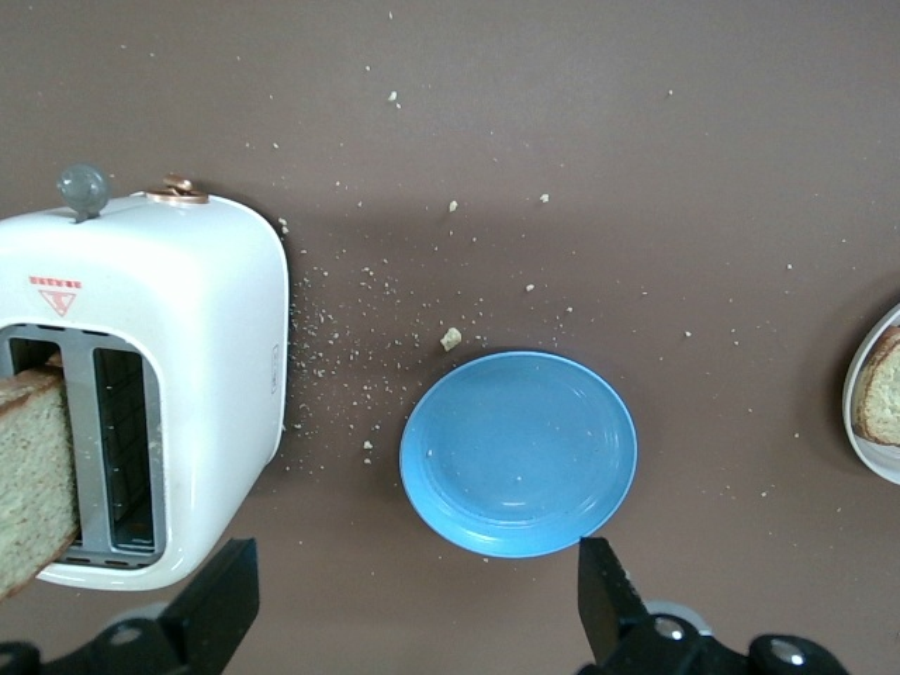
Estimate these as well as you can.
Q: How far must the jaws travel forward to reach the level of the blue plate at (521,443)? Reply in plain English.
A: Along the gripper's pointing direction, the blue plate at (521,443) lies ahead of the fingertips by 30 centimeters.
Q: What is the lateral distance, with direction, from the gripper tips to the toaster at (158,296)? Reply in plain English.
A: The left-right offset of the toaster at (158,296) with respect to the end effector is 14 centimeters left.
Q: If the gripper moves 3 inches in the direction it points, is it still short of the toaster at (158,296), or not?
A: yes
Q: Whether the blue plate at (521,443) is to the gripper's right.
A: yes
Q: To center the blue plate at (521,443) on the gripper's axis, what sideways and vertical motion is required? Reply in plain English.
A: The sideways and vertical offset from the gripper's axis to the blue plate at (521,443) is 7 centimeters right and 5 centimeters down.
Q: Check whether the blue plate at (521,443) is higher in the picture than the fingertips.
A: Yes.
